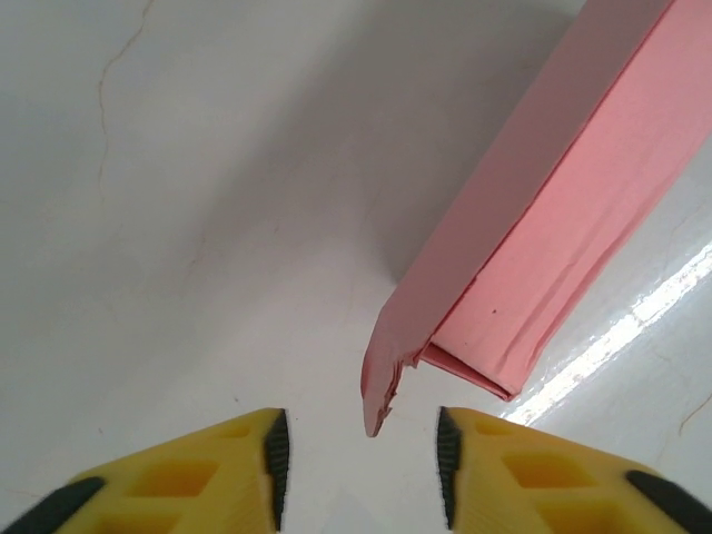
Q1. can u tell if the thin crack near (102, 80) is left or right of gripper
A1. Left

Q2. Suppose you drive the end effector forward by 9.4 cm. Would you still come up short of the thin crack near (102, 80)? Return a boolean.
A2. True

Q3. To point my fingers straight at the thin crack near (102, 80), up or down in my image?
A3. Up

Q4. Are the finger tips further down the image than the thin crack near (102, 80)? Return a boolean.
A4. True

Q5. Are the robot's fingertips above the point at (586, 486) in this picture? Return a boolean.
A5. True

